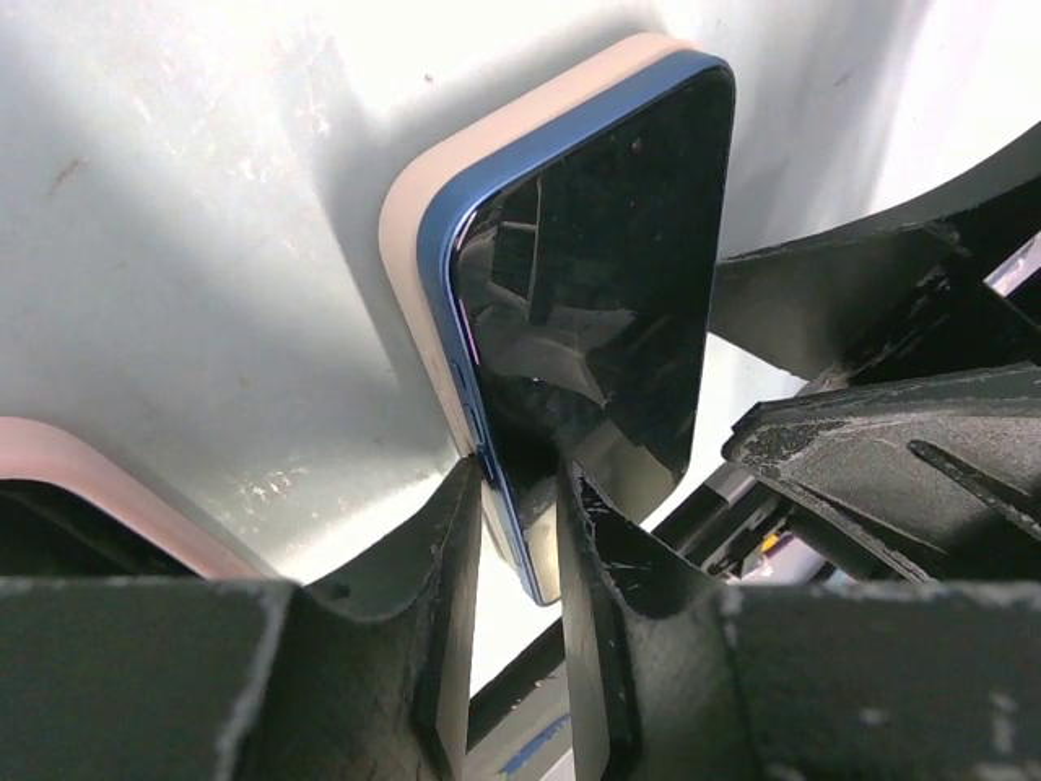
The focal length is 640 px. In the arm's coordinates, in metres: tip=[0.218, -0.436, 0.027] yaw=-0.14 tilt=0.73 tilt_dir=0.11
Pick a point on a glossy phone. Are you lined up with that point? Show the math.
Glossy phone: at (602, 293)
Going straight down, the gripper lands at: (518, 470)
Offset right in the picture ≈ 0.017 m
Offset up in the picture ≈ 0.045 m
Picture right, in the arm's axes = (cos(yaw), sin(yaw)) = (cos(-0.14), sin(-0.14)) = (0.990, -0.140)
Picture up, in the arm's axes = (-sin(yaw), cos(yaw)) = (0.140, 0.990)
Move = offset right * picture right + offset up * picture up = 0.017 * (0.990, -0.140) + 0.045 * (0.140, 0.990) = (0.023, 0.042) m
New position = tip + move = (0.218, -0.436) + (0.023, 0.042) = (0.241, -0.394) m
Length of the move = sqrt(0.023^2 + 0.042^2) = 0.048 m
Lined up (within 0.02 m)? 0.048 >= 0.02, so no
